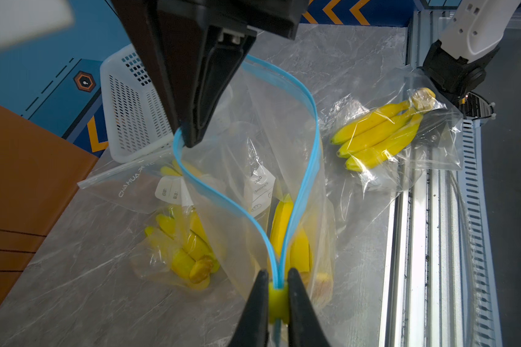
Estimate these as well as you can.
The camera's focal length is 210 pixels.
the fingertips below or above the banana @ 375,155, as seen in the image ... below
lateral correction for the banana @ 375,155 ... right
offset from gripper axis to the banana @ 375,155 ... right: 185 millimetres / down: 81 millimetres
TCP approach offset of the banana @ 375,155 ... 300 millimetres
